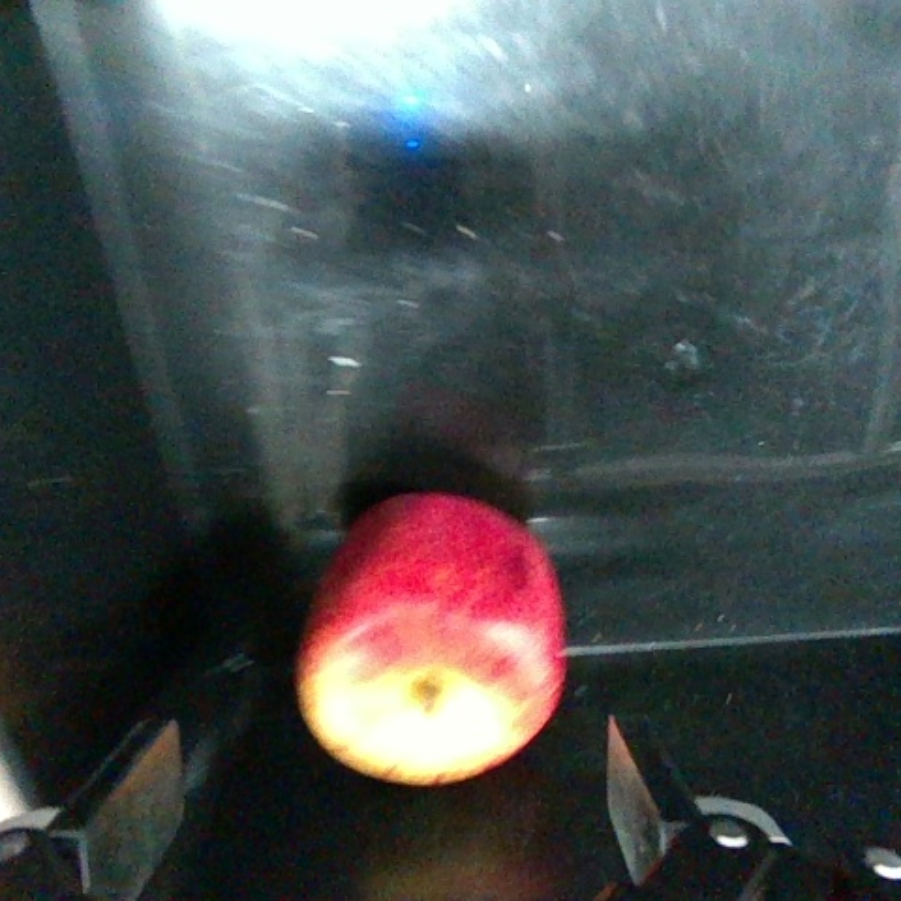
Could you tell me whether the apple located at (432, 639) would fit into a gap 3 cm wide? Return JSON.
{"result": false}
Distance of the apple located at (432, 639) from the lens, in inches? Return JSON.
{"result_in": 7.0}
